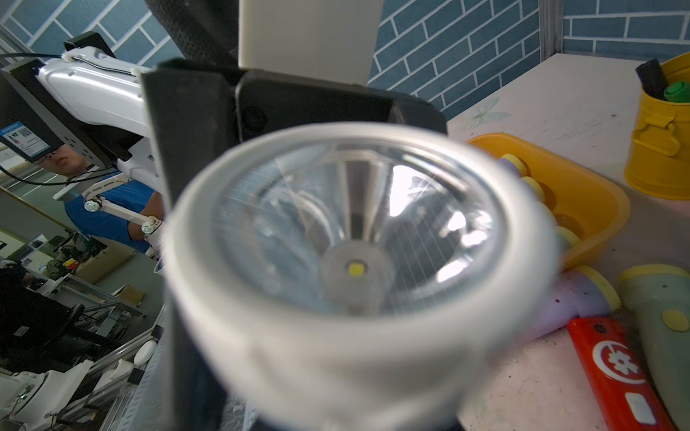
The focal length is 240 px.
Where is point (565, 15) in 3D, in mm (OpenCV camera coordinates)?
(498, -447, 556)

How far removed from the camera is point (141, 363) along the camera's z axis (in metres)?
0.618

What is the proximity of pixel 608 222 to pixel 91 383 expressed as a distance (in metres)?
1.223

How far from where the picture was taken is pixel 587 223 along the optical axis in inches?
11.57

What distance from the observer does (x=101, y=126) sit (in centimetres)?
30.9

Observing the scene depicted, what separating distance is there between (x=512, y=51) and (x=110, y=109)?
81.4cm

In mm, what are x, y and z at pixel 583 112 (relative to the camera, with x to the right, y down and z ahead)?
(415, -183, 427)

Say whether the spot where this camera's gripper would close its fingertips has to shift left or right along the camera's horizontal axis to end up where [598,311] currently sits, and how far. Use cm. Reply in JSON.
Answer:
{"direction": "right", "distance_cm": 23.5}

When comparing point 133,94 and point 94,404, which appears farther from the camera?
point 94,404

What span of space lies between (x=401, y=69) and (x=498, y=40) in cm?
24.7

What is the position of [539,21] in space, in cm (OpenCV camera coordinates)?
(46.2, -45.7, 58.4)

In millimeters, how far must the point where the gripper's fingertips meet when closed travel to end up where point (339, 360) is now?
65

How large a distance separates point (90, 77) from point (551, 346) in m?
0.540

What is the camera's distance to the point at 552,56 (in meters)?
0.606

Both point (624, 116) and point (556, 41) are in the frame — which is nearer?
point (624, 116)

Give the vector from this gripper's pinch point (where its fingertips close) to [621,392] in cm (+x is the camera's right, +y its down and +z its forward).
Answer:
(21.3, 7.2, 9.3)

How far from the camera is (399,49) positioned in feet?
1.883

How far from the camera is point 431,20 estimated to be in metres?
0.552

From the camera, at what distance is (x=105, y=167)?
34.7cm

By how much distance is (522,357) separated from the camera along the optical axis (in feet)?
0.849

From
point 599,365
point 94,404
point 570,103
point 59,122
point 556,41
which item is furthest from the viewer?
point 94,404

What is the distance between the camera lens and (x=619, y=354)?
0.203m

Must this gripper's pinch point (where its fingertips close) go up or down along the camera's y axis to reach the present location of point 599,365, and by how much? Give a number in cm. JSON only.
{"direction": "down", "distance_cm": 6.1}

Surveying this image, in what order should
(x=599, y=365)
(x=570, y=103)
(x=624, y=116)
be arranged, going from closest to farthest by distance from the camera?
(x=599, y=365) < (x=624, y=116) < (x=570, y=103)

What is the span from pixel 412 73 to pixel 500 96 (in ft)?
0.713

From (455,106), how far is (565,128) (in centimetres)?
29.6
